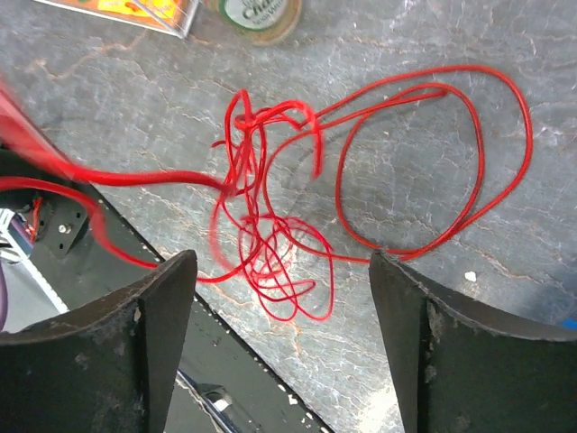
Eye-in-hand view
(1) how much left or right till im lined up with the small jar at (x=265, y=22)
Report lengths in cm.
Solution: Left by 1.1 cm
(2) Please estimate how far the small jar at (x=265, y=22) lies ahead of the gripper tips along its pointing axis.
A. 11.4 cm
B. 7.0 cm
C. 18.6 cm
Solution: C
